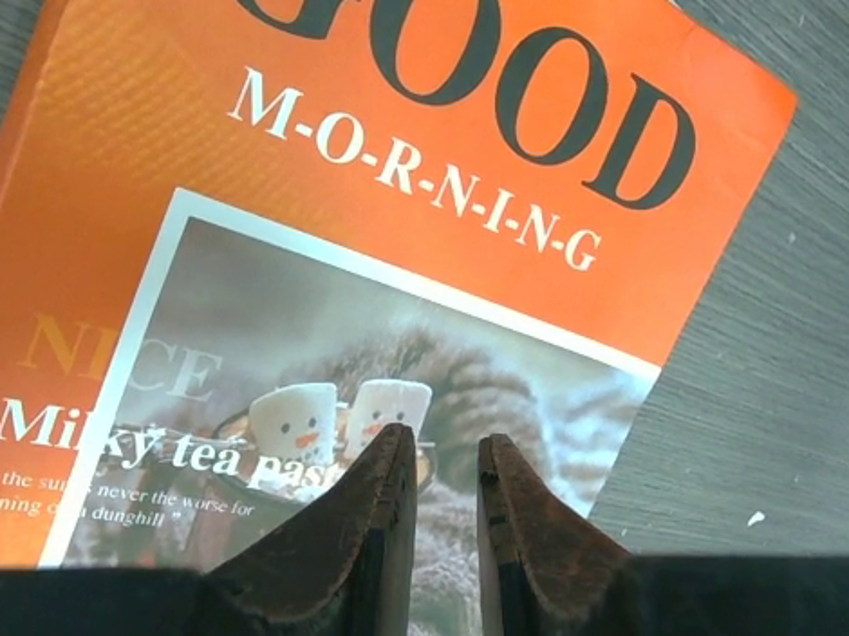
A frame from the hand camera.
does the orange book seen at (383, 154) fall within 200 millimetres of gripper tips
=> Yes
